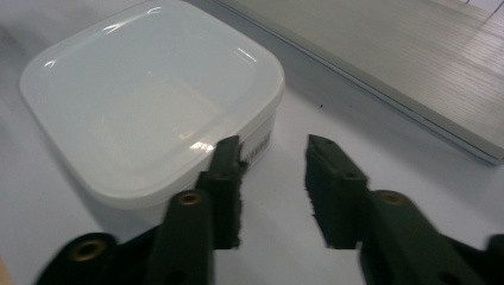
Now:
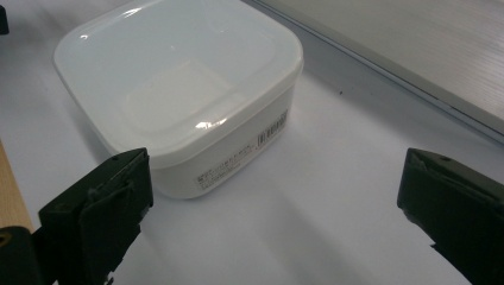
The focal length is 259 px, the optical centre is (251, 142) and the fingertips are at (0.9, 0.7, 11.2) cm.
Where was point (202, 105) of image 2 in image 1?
[191, 131]
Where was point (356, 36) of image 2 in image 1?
[333, 48]
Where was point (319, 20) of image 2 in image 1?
[296, 32]
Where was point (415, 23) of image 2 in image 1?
[389, 34]
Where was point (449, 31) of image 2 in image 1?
[420, 43]
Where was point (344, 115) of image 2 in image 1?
[325, 129]
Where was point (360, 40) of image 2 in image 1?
[338, 53]
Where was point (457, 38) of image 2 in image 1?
[427, 50]
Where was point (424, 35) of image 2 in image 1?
[398, 47]
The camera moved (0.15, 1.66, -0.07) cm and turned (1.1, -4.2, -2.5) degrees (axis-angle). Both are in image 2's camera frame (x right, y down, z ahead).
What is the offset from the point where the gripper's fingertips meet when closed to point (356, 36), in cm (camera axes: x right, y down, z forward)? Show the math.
In image 1: (333, 48)
Lens distortion: small
Without the rotation = (333, 48) rotated by (-1.1, 4.2, 2.5) degrees = (358, 55)
Disparity in y = 55 − 36 = 19 px
Pixels from centre = 55 − 142 = -87 px
Depth = (focal length × move down − pixels from centre × move ahead) ÷ disparity = (259 × 1.66 − (-87) × (-0.07)) ÷ 19 = (429.94 − 6.09) ÷ 19 = 423.85 ÷ 19 = 22.3 cm
Right of the camera = (x − centre x) × depth ÷ focal length = (356 − 251) × 22.3 ÷ 259 = 9.0 cm
Down from the camera = (y − centre y) × depth ÷ focal length = (36 − 142) × 22.3 ÷ 259 = -9.1 cm
Offset = (right, down, depth) − fingertips = (9.0, -9.1, 22.3) − (0.9, 0.7, 11.2) = (8.1, -9.8, 11.1) cm
Is that point where the fingertips would close? no
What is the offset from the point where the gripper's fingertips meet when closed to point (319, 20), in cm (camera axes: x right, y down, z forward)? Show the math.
In image 1: (296, 32)
Lens distortion: small
Without the rotation = (296, 32) rotated by (-1.1, 4.2, 2.5) degrees = (320, 39)
Disparity in y = 39 − 20 = 19 px
Pixels from centre = 39 − 142 = -103 px
Depth = (focal length × move down − pixels from centre × move ahead) ÷ disparity = (259 × 1.66 − (-103) × (-0.07)) ÷ 19 = (429.94 − 7.21) ÷ 19 = 422.73 ÷ 19 = 22.2 cm
Right of the camera = (x − centre x) × depth ÷ focal length = (319 − 251) × 22.2 ÷ 259 = 5.8 cm
Down from the camera = (y − centre y) × depth ÷ focal length = (20 − 142) × 22.2 ÷ 259 = -10.5 cm
Offset = (right, down, depth) − fingertips = (5.8, -10.5, 22.2) − (0.9, 0.7, 11.2) = (4.9, -11.2, 11.0) cm
Is that point where the fingertips would close? no
